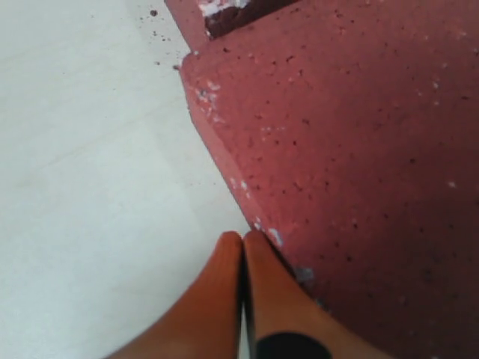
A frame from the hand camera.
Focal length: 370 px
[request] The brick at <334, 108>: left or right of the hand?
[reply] Right!
